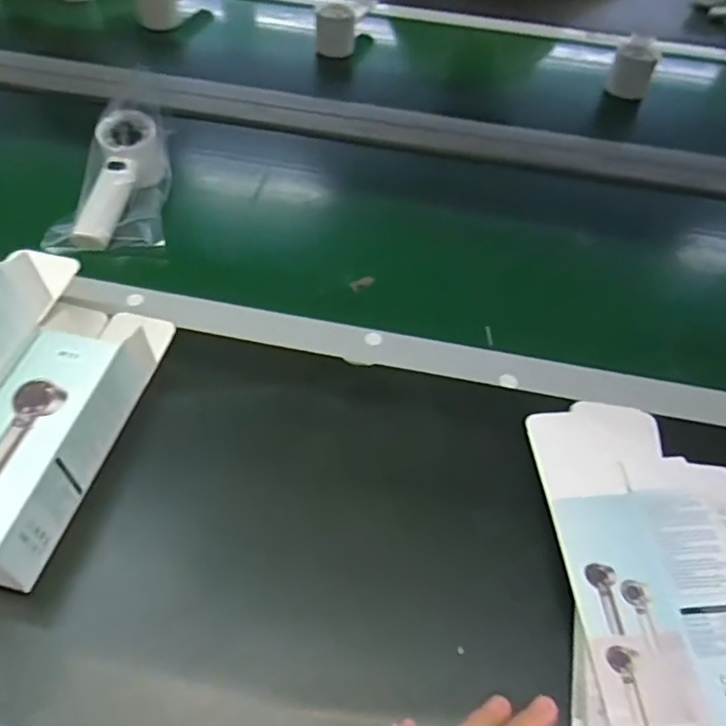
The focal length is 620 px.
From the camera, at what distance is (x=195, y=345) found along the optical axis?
0.524m

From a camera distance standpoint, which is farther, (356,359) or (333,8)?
(333,8)

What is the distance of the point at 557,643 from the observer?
0.394 meters

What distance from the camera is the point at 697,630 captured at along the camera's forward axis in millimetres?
380

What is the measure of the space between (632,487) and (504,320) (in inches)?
51.52

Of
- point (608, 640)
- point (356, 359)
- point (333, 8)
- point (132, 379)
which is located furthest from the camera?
point (333, 8)

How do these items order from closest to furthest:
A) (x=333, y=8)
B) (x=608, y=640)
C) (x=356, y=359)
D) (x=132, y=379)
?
(x=608, y=640) → (x=132, y=379) → (x=356, y=359) → (x=333, y=8)

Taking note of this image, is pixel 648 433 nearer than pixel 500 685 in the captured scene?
No

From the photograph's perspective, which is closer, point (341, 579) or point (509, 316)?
point (341, 579)

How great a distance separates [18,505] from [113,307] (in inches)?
8.56

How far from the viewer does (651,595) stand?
38.9 cm

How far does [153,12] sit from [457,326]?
3.915ft

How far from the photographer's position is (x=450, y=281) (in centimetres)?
177.5

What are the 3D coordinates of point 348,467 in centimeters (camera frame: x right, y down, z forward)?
(-1.1, 8.0, 47.4)

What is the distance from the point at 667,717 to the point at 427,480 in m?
0.202

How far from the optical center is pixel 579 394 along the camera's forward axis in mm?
552

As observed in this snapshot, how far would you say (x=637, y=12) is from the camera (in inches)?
51.20

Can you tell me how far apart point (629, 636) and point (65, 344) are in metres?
0.419

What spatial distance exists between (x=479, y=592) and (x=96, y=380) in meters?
0.301

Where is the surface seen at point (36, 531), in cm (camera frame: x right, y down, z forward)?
(-20.2, 10.4, 38.5)

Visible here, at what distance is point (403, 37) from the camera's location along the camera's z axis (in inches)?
54.79

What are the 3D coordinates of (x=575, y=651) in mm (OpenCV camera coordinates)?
(132, 178, 384)

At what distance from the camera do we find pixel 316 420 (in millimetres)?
480
